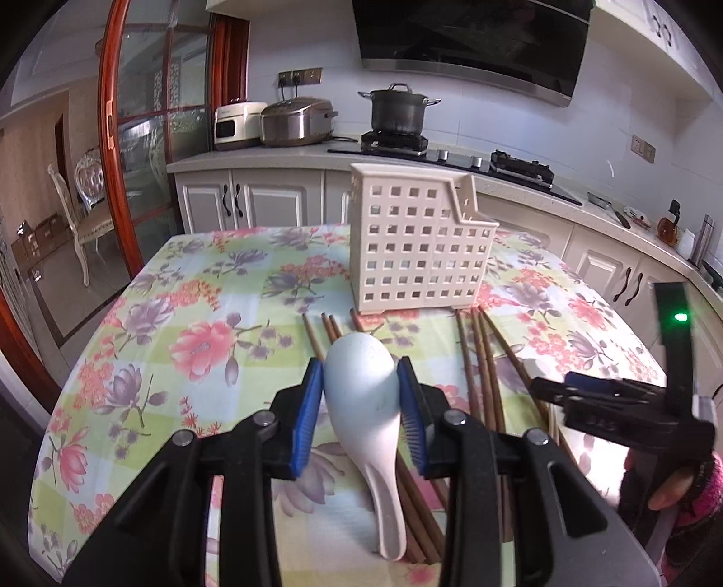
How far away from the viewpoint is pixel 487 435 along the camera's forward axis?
0.221 ft

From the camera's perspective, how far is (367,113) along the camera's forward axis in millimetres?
1108

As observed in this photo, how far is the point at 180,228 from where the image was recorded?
1.285 meters

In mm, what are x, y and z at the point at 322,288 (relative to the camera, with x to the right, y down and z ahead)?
(-46, -11, 344)

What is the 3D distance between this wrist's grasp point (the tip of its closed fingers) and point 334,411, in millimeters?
24

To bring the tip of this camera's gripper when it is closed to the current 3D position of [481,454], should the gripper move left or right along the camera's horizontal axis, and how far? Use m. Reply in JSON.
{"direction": "right", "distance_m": 0.032}

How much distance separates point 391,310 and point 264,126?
1018 mm

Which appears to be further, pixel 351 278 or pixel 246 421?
pixel 351 278

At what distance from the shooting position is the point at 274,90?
1147mm

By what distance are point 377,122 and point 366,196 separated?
31.43 inches

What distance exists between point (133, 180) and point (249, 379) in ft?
4.303

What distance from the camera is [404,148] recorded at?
0.833 meters

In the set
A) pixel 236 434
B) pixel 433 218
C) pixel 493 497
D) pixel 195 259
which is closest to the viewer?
pixel 493 497

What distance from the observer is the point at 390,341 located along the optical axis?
0.275m

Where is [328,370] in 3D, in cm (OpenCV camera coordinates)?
(-1.5, 3.5, 12.9)

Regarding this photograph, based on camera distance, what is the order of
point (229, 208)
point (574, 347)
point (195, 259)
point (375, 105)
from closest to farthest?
point (574, 347) → point (195, 259) → point (375, 105) → point (229, 208)

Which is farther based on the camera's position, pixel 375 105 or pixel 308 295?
pixel 375 105

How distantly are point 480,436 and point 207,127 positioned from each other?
5.812 ft

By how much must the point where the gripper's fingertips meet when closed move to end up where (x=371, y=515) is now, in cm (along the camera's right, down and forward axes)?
(0.8, 10.8, 1.0)

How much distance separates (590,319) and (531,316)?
12.9 cm

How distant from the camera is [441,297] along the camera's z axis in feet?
0.985

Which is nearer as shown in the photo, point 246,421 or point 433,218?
point 246,421

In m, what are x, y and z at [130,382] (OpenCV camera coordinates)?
(-0.229, 0.085, 0.198)

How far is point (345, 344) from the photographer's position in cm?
13.7

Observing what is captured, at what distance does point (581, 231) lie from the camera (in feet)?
1.925

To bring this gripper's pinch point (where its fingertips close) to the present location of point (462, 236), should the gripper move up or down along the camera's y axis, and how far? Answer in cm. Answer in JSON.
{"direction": "up", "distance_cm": 9.6}

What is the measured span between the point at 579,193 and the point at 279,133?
4.138 feet
